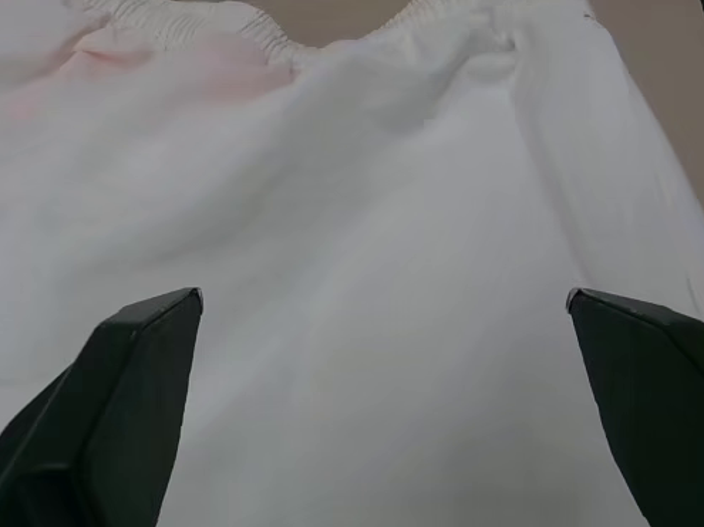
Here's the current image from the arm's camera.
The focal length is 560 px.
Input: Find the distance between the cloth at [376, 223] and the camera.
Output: ~199 mm
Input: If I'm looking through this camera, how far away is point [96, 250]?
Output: ~190 mm
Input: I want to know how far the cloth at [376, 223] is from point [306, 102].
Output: ~55 mm
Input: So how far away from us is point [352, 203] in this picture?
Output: ~204 mm
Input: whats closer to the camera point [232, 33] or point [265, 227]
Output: Point [265, 227]
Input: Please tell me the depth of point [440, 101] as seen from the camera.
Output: ~226 mm
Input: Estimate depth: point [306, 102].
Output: ~213 mm
